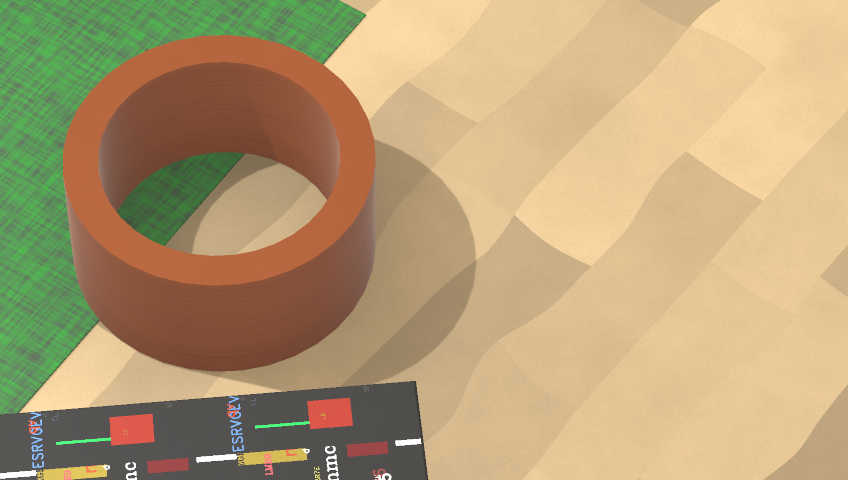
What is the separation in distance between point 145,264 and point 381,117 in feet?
0.42

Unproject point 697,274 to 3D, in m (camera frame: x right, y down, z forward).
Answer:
(0.089, 0.011, 1.088)

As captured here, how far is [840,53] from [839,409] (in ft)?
0.47

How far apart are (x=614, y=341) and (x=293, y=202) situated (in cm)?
11.7

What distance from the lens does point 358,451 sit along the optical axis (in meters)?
0.98

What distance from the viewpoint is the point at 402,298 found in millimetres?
1081

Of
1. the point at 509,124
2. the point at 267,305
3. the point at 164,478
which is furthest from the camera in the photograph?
the point at 509,124

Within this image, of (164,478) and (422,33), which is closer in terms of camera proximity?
(164,478)

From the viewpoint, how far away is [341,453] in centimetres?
97.7

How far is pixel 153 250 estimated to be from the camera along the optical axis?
1.03 meters

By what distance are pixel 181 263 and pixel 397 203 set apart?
0.333ft

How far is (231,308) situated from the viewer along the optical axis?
40.72 inches

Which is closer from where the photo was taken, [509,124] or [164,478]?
[164,478]

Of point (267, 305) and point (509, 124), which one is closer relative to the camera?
point (267, 305)

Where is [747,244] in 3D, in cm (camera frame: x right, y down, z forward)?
(10.6, 0.1, 109.5)

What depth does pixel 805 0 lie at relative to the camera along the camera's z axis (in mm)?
1156

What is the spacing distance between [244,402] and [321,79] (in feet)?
0.43

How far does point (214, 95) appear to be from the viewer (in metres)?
1.09

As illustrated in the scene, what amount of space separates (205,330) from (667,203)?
6.50 inches

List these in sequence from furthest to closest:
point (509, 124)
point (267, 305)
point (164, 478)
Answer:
point (509, 124), point (267, 305), point (164, 478)

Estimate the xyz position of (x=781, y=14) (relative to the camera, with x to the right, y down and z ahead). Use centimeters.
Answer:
(12.3, -7.8, 115.2)

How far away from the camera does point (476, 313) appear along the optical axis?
42.44 inches

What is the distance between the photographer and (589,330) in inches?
42.31
